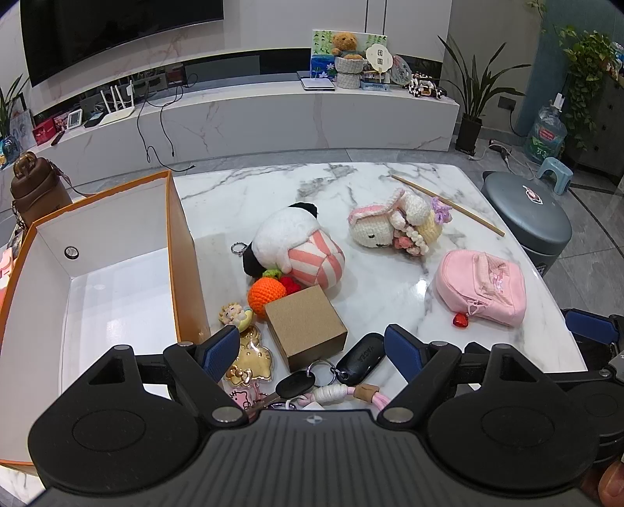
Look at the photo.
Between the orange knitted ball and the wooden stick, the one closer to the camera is the orange knitted ball.
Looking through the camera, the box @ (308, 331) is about 10 inches away.
